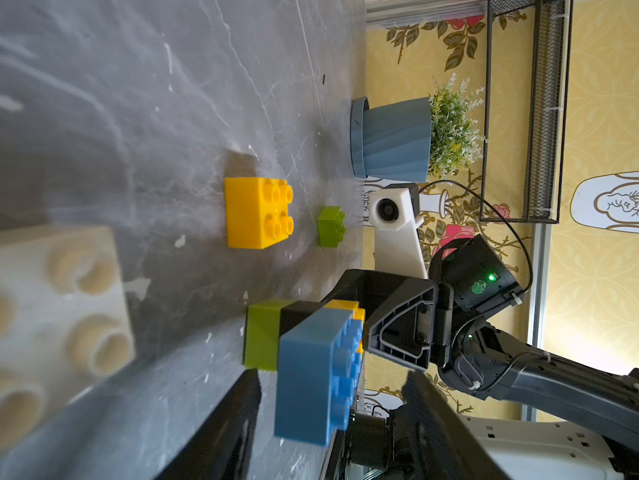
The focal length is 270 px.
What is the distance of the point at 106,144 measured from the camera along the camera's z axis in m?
0.076

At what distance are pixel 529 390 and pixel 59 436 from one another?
0.353 meters

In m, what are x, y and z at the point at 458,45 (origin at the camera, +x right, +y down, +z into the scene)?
(0.326, -0.426, 0.606)

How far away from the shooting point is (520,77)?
57.7cm

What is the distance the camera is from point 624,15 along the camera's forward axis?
0.485m

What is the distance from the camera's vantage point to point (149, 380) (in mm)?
93

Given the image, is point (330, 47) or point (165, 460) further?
point (330, 47)

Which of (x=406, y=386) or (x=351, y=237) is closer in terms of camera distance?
(x=406, y=386)

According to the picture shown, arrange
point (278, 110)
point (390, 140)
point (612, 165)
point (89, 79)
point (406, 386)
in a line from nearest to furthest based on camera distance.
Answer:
point (89, 79) → point (406, 386) → point (278, 110) → point (390, 140) → point (612, 165)

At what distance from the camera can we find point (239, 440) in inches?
3.19

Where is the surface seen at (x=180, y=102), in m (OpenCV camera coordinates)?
(-0.052, -0.048, 0.101)

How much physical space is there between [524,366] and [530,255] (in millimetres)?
433

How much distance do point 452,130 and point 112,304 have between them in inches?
18.14

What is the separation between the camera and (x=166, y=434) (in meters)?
0.102

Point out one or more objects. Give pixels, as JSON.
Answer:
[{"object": "blue brick", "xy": [312, 374]}]

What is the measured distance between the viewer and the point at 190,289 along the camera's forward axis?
0.360 feet

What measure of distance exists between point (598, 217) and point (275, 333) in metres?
0.728

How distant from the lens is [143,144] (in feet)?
0.286
